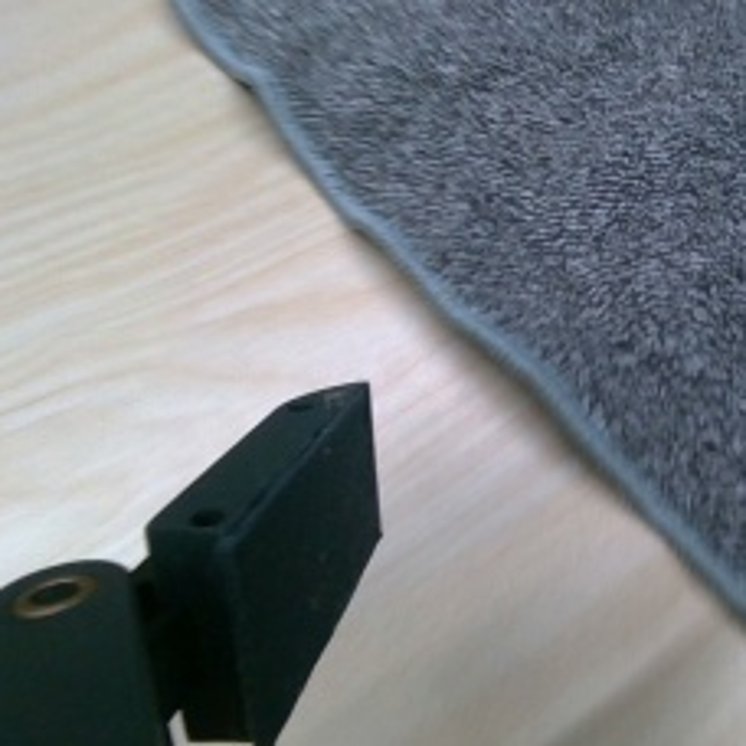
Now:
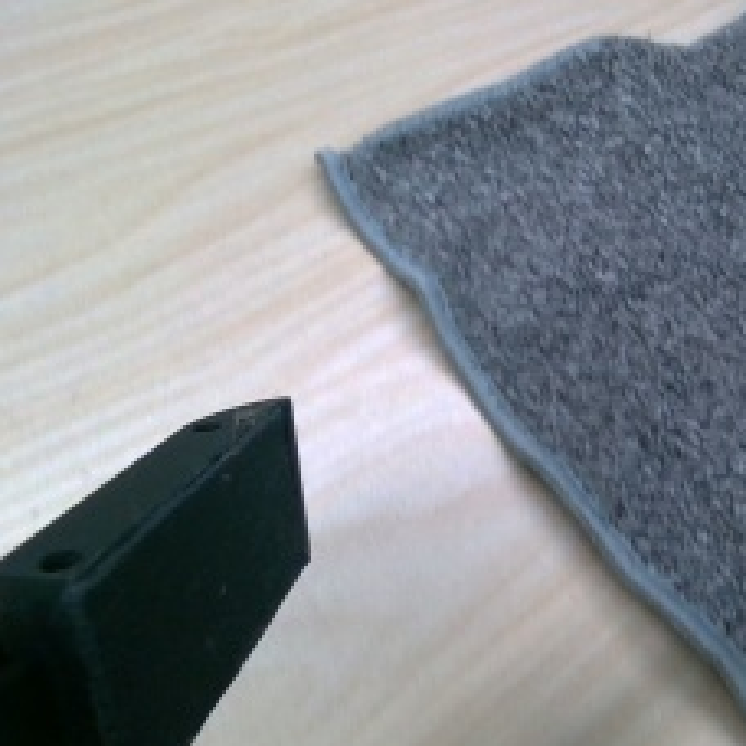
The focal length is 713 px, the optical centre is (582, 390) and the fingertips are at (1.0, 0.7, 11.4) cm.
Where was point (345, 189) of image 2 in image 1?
[188, 6]
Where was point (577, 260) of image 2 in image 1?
[417, 53]
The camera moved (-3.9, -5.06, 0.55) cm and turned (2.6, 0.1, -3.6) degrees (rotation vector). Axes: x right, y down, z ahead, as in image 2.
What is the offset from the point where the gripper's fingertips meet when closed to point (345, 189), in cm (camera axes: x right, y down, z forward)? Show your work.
In image 1: (188, 6)
Lens distortion: small
With the camera's turn undone = (188, 6) rotated by (-2.6, -0.1, 3.6) degrees = (219, 23)
Disparity in y = 23 - 189 = -166 px
Pixels from centre = 23 - 390 = -367 px
Depth = (focal length * move down - pixels from centre * move ahead) / disparity = (713 * (-5.06) - (-367) * 0.55) / (-166) = (-3607.78 - (-201.85)) / (-166) = -3405.93 / (-166) = 20.5 cm
Right of the camera = (x - centre x) * depth / focal length = (345 - 582) * 20.5 / 713 = -6.8 cm
Down from the camera = (y - centre y) * depth / focal length = (189 - 390) * 20.5 / 713 = -5.8 cm
From the fingertips = (right, down, depth) - fingertips = (-6.8, -5.8, 20.5) - (1.0, 0.7, 11.4) = (-7.8, -6.5, 9.1) cm
Between the fingers? no
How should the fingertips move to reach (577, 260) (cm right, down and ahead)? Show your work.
In image 1: (417, 53)
Lens distortion: small
With the camera's turn undone = (417, 53) rotated by (-2.6, -0.1, 3.6) degrees = (439, 82)
Disparity in y = 82 - 260 = -178 px
Pixels from centre = 82 - 390 = -308 px
Depth = (focal length * move down - pixels from centre * move ahead) / disparity = (713 * (-5.06) - (-308) * 0.55) / (-178) = (-3607.78 - (-169.4)) / (-178) = -3438.38 / (-178) = 19.3 cm
Right of the camera = (x - centre x) * depth / focal length = (577 - 582) * 19.3 / 713 = -0.1 cm
Down from the camera = (y - centre y) * depth / focal length = (260 - 390) * 19.3 / 713 = -3.5 cm
From the fingertips = (right, down, depth) - fingertips = (-0.1, -3.5, 19.3) - (1.0, 0.7, 11.4) = (-1.1, -4.2, 7.9) cm
Between the fingers? no
